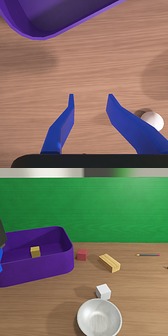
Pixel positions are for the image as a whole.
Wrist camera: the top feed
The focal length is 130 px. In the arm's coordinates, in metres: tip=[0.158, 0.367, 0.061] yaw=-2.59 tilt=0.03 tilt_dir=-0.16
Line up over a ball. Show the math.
Ball: pixel (153, 119)
Spot straight below the gripper: (81, 66)
Gap right in the image: about 0.150 m
Gap up in the image: about -0.102 m
Image right, in the arm's axes = (cos(yaw), sin(yaw)) = (cos(-2.59), sin(-2.59)) = (-0.852, -0.524)
Image up, in the arm's axes = (-sin(yaw), cos(yaw)) = (0.524, -0.852)
Move = gap right * image right + gap up * image up = 0.150 * (-0.852, -0.524) + (-0.102) * (0.524, -0.852) = (-0.181, 0.008) m
Target = tip + move = (0.158, 0.367) + (-0.181, 0.008) = (-0.023, 0.375) m
Length of the move = sqrt((-0.181)^2 + 0.008^2) = 0.181 m
Lined up to begin with (within 0.02 m)? 0.181 >= 0.02, so no
